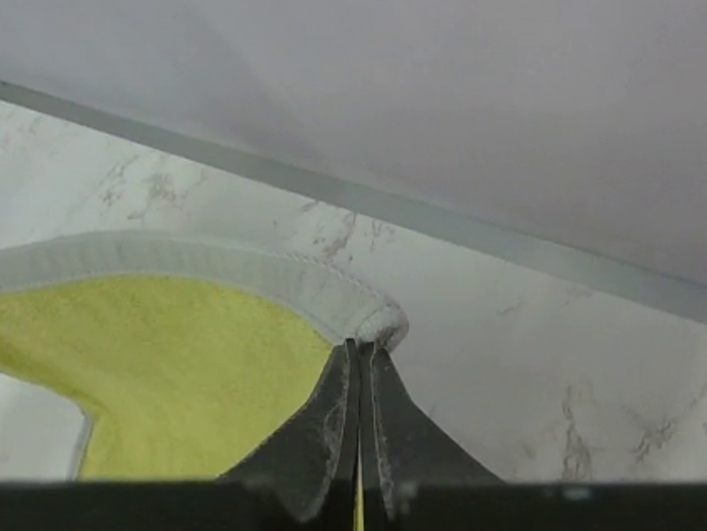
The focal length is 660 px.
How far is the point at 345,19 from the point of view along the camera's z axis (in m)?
0.28

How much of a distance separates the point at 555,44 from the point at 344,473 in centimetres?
19.2

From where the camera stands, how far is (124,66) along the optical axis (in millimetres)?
447

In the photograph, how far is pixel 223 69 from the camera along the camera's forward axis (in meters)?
0.38

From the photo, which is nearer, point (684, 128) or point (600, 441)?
point (684, 128)

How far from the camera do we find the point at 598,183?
28.2cm

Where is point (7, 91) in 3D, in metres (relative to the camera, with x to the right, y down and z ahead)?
(-0.329, -0.166, 0.629)

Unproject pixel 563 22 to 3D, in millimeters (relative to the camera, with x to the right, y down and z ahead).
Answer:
(70, -81, 217)

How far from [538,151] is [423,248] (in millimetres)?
104

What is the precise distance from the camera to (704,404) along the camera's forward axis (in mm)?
280

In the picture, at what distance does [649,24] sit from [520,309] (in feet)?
0.54

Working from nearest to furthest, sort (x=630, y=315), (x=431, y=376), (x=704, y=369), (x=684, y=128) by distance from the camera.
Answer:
(x=684, y=128), (x=704, y=369), (x=630, y=315), (x=431, y=376)

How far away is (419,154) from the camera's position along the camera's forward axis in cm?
34.3

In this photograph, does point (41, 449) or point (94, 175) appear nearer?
point (41, 449)

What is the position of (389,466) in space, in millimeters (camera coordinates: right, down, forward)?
(5, 26, 83)

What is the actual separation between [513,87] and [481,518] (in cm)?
24.7

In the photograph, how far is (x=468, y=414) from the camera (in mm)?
317

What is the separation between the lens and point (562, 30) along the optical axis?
0.22m

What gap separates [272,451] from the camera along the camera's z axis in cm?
9.0

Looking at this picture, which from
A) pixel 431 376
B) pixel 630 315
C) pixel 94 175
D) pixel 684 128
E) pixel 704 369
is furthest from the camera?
pixel 94 175

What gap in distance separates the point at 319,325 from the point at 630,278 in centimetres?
21.6

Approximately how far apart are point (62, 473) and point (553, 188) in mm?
321

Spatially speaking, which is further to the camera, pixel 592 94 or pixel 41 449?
pixel 41 449
